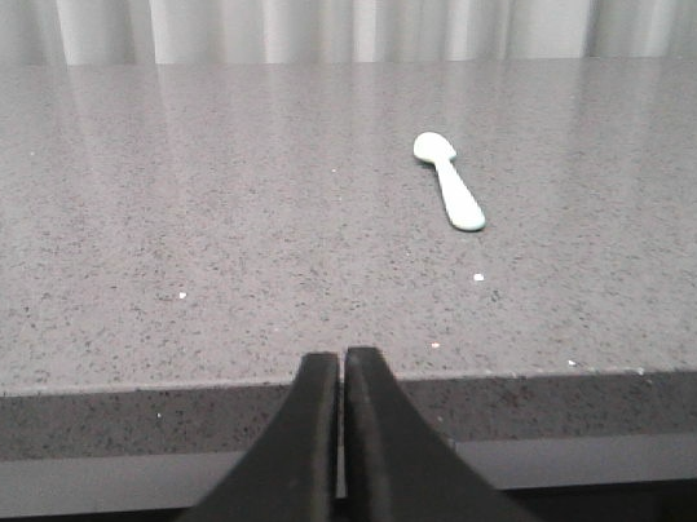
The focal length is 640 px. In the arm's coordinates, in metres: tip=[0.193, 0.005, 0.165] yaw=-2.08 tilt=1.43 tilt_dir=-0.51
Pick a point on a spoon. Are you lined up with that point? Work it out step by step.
Spoon: pixel (449, 182)
Going straight down, the gripper lands: below the picture
Offset right in the picture ~ 0.086 m
Offset up in the picture ~ 0.317 m
Picture right, in the arm's axes = (cos(yaw), sin(yaw)) = (cos(-2.08), sin(-2.08)) = (-0.487, -0.873)
Picture up, in the arm's axes = (-sin(yaw), cos(yaw)) = (0.873, -0.487)
Move = offset right * picture right + offset up * picture up = 0.086 * (-0.487, -0.873) + 0.317 * (0.873, -0.487) = (0.235, -0.229) m
New position = tip + move = (0.193, 0.005) + (0.235, -0.229) = (0.428, -0.224) m
Distance to move = sqrt(0.235**2 + (-0.229)**2) = 0.328 m
Lined up (within 0.02 m)? 0.328 >= 0.02, so no
